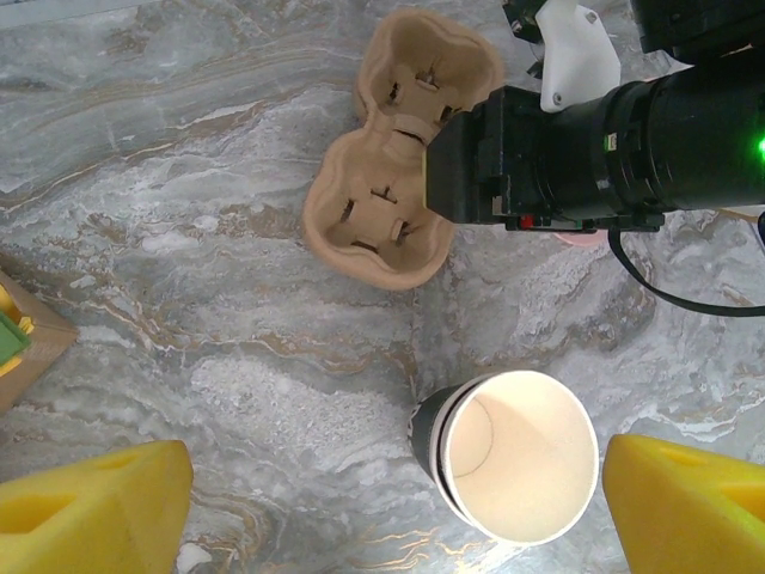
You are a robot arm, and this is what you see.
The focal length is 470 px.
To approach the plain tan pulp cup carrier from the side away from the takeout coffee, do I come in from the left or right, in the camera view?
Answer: Left
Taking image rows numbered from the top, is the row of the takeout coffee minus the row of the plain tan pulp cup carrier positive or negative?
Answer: Positive
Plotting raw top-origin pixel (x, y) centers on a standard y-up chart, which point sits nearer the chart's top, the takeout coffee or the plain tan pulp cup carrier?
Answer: The takeout coffee
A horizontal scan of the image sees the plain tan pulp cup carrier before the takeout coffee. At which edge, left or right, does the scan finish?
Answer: Right
